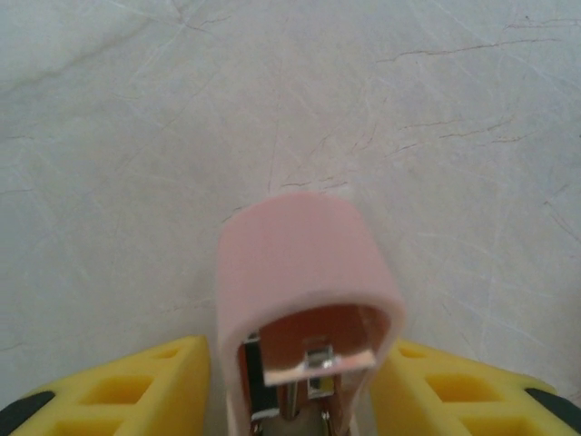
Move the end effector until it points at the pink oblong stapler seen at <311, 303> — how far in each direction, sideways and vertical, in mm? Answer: 3 millimetres to the right and 37 millimetres up.
